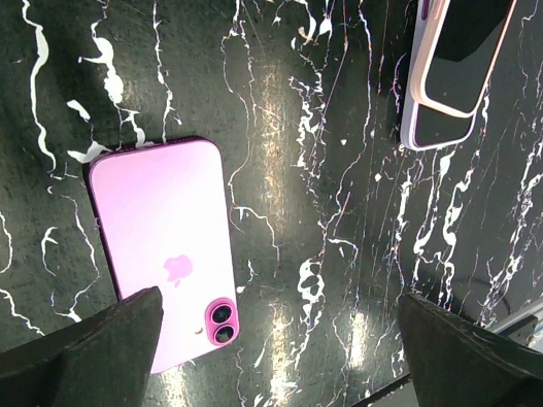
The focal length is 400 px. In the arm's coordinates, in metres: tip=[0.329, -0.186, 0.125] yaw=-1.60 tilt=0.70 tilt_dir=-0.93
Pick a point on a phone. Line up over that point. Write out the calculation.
Phone: at (158, 197)
Going straight down, the gripper lands at: (180, 211)
Offset right in the picture: about -0.012 m
Offset up in the picture: about 0.010 m
Picture right, in the arm's axes = (cos(yaw), sin(yaw)) = (cos(-1.60), sin(-1.60)) = (-0.029, -1.000)
Picture up, in the arm's axes = (-sin(yaw), cos(yaw)) = (1.000, -0.029)
Move = offset right * picture right + offset up * picture up = -0.012 * (-0.029, -1.000) + 0.010 * (1.000, -0.029) = (0.010, 0.012) m
Goal = tip + move = (0.329, -0.186) + (0.010, 0.012) = (0.339, -0.174) m
Distance to move = sqrt(0.010^2 + 0.012^2) = 0.016 m
Lined up before the move (within 0.02 m)? 0.016 < 0.02, so yes
